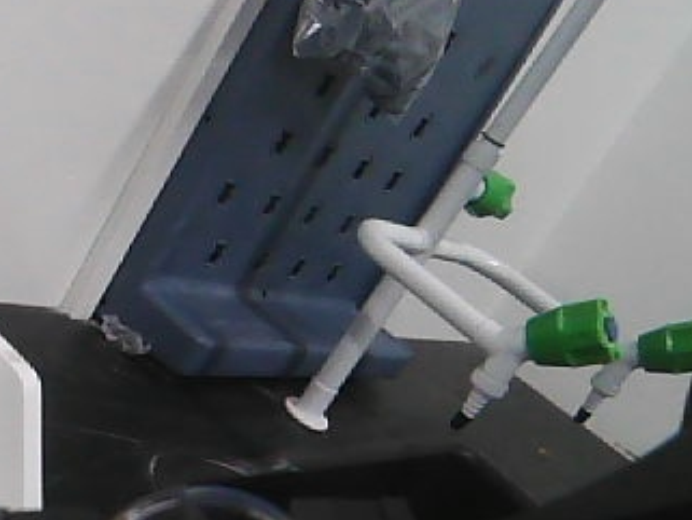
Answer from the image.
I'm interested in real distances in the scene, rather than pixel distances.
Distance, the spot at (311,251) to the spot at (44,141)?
Estimated: 14.0 in.
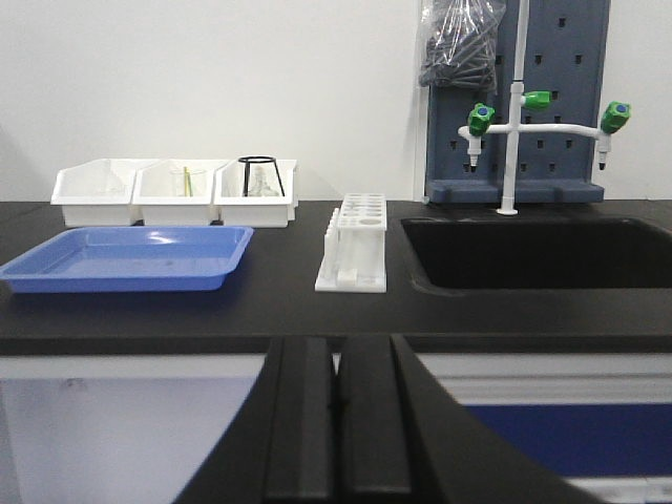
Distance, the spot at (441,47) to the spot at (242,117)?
Estimated: 19.2 in.
